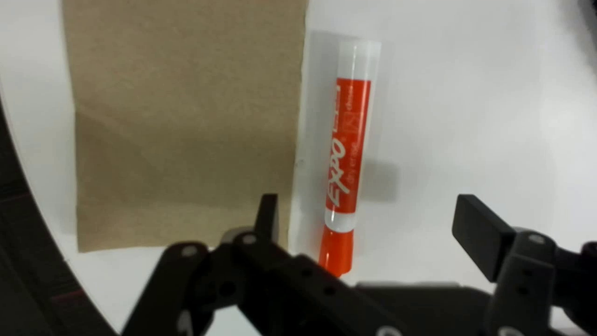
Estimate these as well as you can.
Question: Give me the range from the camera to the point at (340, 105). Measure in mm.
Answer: It's 153mm away.

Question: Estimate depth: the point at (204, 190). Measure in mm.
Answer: The depth is 176mm.

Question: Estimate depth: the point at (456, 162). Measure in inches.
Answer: It's about 7.1in away.

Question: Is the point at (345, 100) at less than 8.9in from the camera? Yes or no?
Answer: Yes.

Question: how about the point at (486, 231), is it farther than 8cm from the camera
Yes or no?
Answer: Yes.

